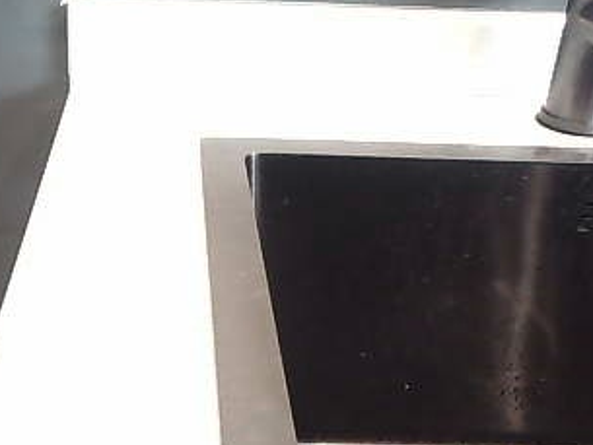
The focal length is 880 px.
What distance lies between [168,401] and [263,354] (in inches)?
1.56

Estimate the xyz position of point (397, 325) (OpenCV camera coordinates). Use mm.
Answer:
(61, 63, 549)

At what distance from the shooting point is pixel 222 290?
0.347 m

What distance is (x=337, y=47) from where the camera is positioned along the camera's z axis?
2.024 ft

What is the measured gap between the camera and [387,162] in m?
0.504

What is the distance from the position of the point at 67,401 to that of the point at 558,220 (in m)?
0.344

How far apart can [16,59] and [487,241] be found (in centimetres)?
33.3

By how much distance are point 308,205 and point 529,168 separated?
0.127m

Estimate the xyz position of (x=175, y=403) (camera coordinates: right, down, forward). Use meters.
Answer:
(-0.039, 0.059, 0.287)

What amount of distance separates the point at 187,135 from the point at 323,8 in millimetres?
156

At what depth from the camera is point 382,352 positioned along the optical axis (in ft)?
1.824

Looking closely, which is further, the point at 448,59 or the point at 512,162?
the point at 448,59

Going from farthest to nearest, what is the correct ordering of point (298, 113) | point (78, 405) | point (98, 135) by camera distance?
point (298, 113)
point (98, 135)
point (78, 405)

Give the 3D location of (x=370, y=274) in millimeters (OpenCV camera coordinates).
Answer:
(43, 31, 531)

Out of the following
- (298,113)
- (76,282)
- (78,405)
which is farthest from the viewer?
(298,113)

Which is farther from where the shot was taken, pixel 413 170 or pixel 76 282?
pixel 413 170

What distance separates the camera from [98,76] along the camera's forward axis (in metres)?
0.588

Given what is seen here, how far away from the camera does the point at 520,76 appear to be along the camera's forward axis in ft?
2.085

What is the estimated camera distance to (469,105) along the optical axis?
605 mm

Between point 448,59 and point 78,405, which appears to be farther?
point 448,59

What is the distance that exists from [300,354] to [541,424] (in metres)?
0.170

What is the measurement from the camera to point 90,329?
0.320 metres

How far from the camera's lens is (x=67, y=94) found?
23.87 inches
